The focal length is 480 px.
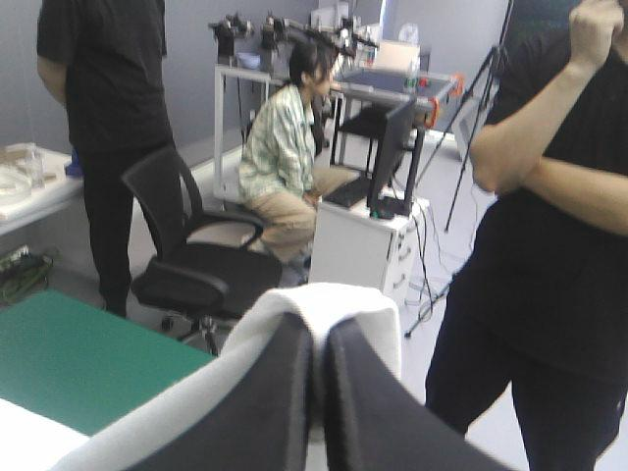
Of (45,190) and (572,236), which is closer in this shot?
(572,236)

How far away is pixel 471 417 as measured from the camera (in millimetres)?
1247

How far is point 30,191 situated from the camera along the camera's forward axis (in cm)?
197.4

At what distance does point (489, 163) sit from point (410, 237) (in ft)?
4.592

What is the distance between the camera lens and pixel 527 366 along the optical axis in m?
1.044

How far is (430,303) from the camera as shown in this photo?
2.537m

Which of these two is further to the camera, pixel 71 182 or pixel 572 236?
pixel 71 182

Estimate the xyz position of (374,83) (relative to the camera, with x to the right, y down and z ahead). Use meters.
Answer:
(0.369, -0.781, 2.938)

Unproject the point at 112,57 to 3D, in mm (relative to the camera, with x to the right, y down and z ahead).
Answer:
(-706, -547, 1719)

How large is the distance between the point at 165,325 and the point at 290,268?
0.767 m

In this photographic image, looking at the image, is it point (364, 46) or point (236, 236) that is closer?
point (236, 236)

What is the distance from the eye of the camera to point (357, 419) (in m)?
0.072

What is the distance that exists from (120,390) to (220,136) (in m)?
2.395

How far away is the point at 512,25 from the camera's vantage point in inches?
177.09

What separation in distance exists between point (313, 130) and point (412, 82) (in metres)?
1.224

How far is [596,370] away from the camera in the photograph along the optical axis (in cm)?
93.0

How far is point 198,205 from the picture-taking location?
2.087 m
